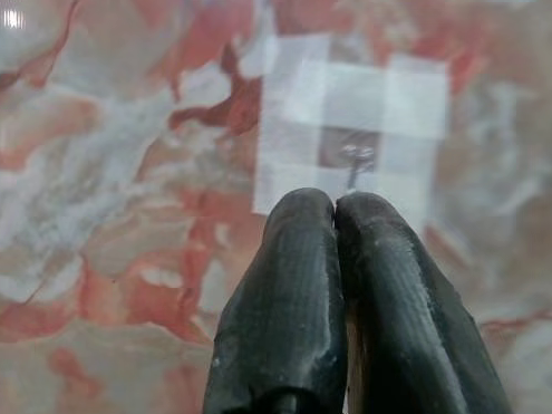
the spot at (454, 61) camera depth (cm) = 23.9
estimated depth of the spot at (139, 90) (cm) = 24.2
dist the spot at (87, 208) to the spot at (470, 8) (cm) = 23.8
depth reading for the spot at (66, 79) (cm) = 24.0
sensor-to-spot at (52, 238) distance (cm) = 26.4
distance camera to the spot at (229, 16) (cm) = 23.3
